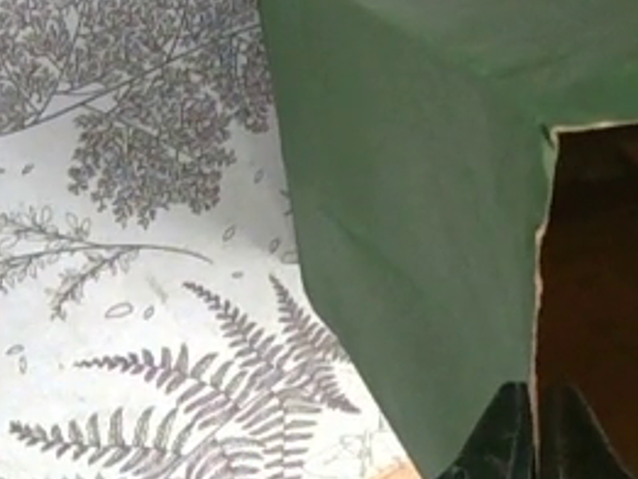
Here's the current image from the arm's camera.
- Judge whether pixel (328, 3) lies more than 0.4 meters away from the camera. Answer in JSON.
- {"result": false}
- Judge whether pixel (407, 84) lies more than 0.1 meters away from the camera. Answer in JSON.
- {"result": true}
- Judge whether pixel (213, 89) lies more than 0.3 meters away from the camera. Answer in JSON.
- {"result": true}
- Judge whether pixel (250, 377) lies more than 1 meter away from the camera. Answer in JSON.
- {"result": false}
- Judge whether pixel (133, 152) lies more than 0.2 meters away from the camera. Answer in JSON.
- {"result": true}
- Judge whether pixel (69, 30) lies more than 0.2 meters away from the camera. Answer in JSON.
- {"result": true}
